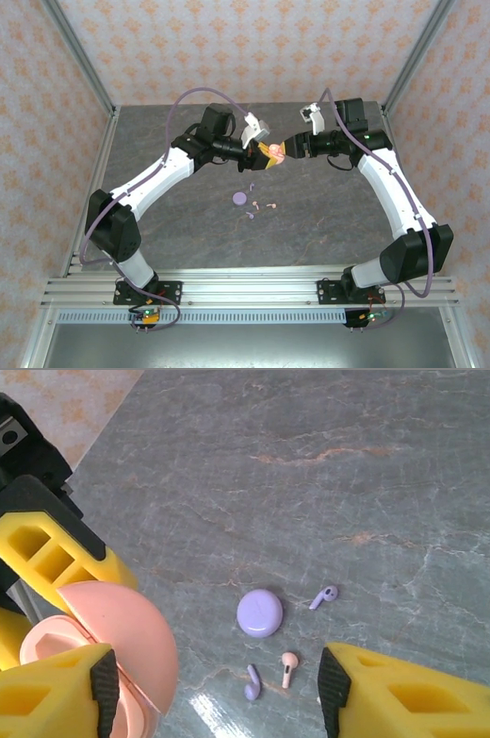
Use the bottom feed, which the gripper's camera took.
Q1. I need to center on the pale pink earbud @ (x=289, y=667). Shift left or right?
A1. right

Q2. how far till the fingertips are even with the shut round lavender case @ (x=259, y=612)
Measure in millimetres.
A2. 227

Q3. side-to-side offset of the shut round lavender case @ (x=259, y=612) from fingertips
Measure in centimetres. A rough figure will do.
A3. right by 4

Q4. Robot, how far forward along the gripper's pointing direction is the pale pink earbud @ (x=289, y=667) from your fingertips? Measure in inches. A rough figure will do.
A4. 7

